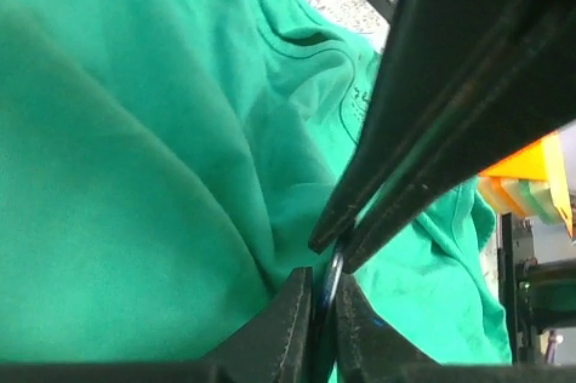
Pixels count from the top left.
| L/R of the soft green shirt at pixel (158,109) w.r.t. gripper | left |
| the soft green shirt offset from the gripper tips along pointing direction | 4.4cm |
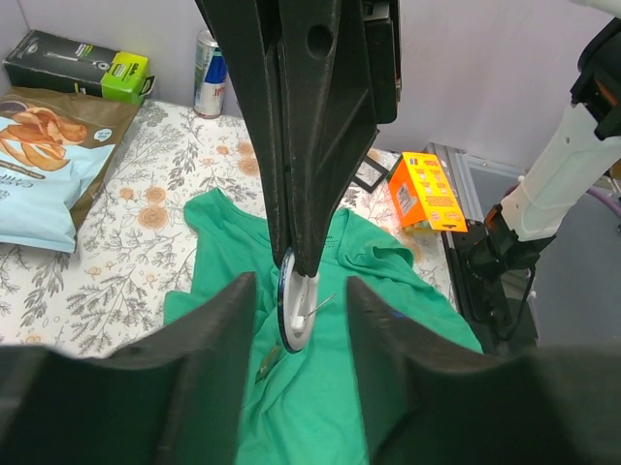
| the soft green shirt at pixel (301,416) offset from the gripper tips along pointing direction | 3.7cm |
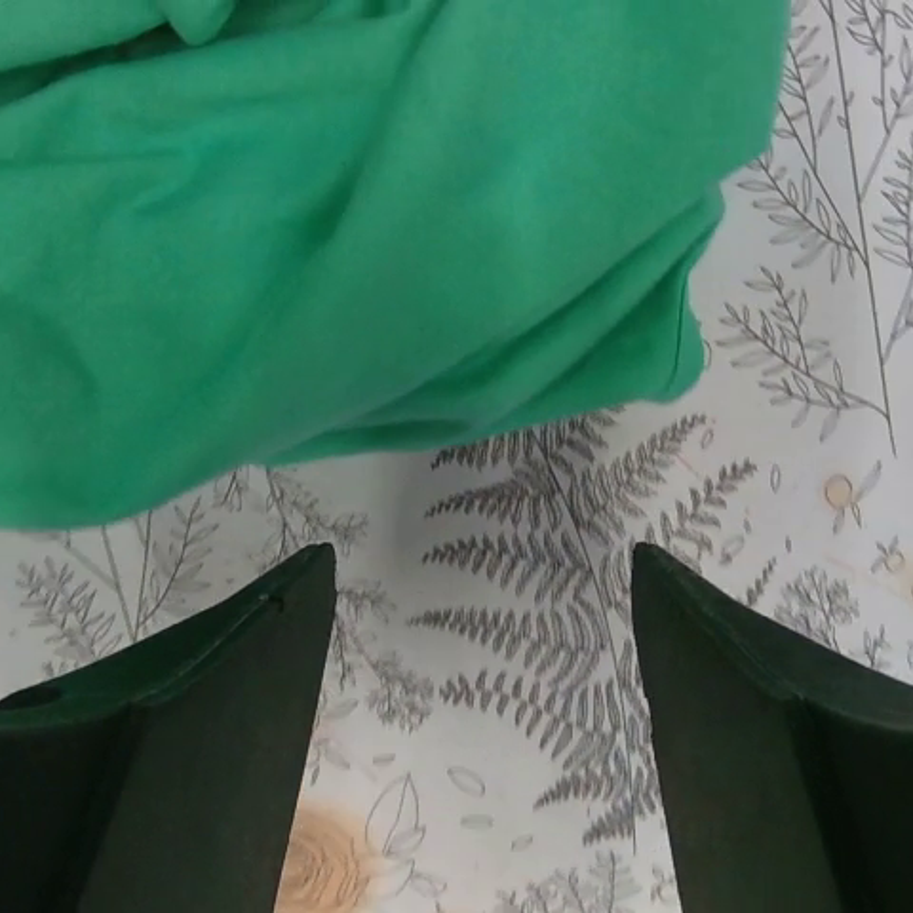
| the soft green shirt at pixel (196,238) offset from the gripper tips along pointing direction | 3.9cm |
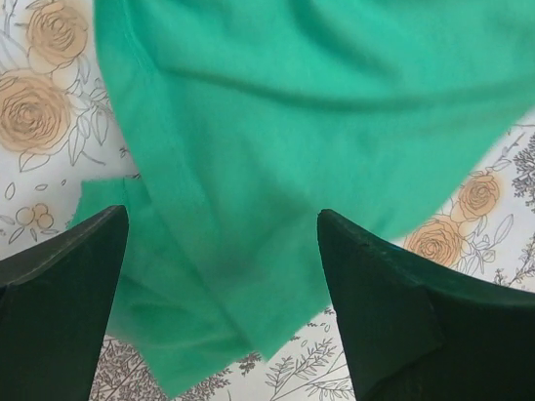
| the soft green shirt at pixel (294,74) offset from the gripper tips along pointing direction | 7.2cm |
